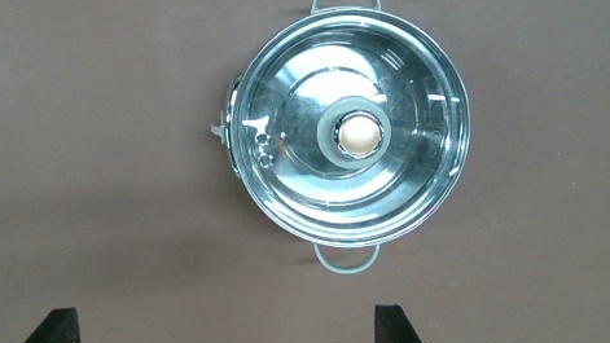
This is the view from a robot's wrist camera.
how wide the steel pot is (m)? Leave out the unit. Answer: 0.24
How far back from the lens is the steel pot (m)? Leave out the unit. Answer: 0.46
